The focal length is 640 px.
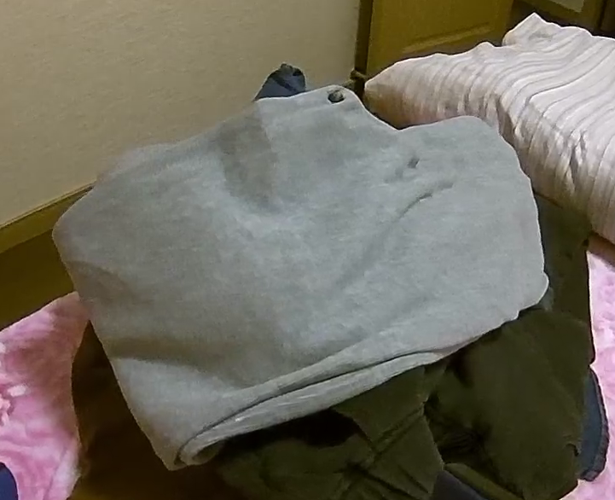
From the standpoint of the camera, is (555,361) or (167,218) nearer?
(167,218)

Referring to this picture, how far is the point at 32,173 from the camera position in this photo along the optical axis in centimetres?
140.8

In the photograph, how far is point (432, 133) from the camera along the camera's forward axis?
1.999ft

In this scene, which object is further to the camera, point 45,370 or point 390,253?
point 45,370

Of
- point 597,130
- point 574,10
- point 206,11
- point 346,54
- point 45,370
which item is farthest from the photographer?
point 574,10

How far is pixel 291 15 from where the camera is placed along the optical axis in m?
1.73

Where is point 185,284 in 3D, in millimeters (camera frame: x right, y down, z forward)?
(-78, 22, 406)

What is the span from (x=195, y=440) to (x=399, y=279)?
16.5 centimetres

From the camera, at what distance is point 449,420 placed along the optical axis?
42.6 centimetres

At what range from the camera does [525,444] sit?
442 millimetres

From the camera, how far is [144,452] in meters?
0.46

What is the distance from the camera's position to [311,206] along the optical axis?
44.5cm

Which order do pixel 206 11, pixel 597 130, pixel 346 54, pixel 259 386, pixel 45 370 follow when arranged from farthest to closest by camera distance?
pixel 346 54 > pixel 206 11 > pixel 597 130 > pixel 45 370 > pixel 259 386

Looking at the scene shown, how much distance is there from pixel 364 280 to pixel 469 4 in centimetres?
208.3

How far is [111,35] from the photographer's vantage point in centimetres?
136.2

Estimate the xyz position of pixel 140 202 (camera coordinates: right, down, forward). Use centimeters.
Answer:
(-11.7, -3.5, 43.9)

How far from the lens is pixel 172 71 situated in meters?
1.55

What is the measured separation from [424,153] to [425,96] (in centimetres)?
39.0

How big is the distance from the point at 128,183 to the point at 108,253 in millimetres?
54

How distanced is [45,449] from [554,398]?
436mm

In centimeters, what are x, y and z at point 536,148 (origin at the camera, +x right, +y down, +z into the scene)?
(30.8, -14.1, 81.3)

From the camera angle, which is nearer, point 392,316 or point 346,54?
point 392,316

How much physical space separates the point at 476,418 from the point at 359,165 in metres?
0.20
